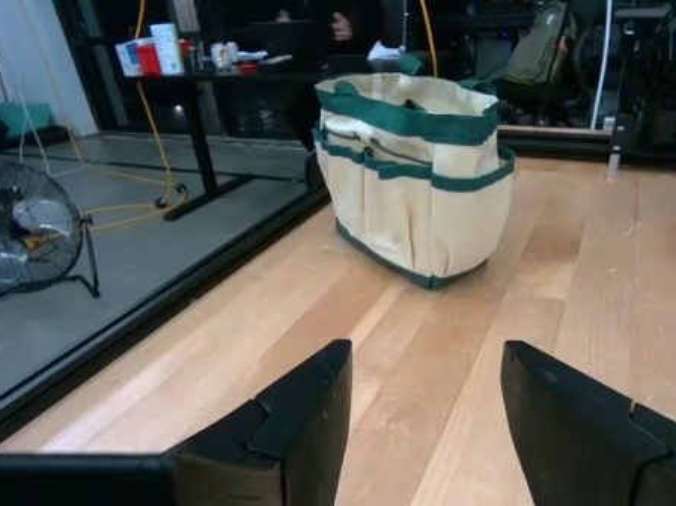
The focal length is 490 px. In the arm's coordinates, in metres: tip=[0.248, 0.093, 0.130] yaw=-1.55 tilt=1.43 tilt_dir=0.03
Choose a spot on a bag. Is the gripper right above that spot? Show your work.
Bag: pixel (414, 164)
Going straight down, the gripper lands: below the picture
Error right in the picture ≈ 0.012 m
Error up in the picture ≈ 0.265 m
Picture right, in the arm's axes = (cos(yaw), sin(yaw)) = (cos(-1.55), sin(-1.55)) = (0.021, -1.000)
Picture up, in the arm's axes = (-sin(yaw), cos(yaw)) = (1.000, 0.021)
Move = error right × picture right + error up × picture up = 0.012 × (0.021, -1.000) + 0.265 × (1.000, 0.021) = (0.265, -0.006) m
Goal = tip + move = (0.248, 0.093) + (0.265, -0.006) = (0.513, 0.087) m
Length of the move = √(0.265² + (-0.006)²) = 0.265 m
Lined up (within 0.02 m)? 0.265 ≥ 0.02, so no
